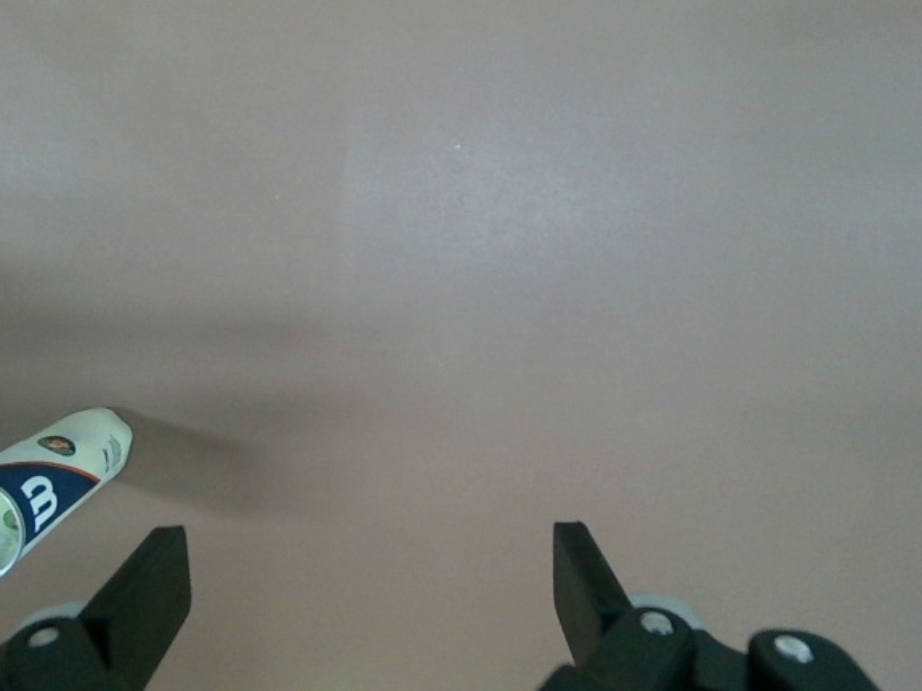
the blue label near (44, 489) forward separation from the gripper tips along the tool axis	0.312 m.
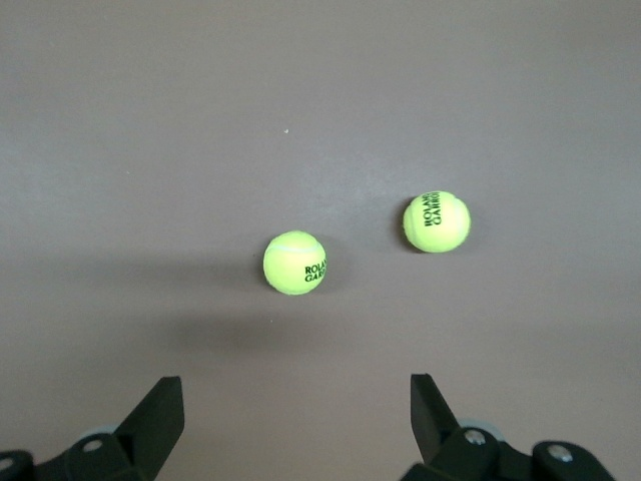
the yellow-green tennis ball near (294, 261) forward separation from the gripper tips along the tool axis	0.227 m.
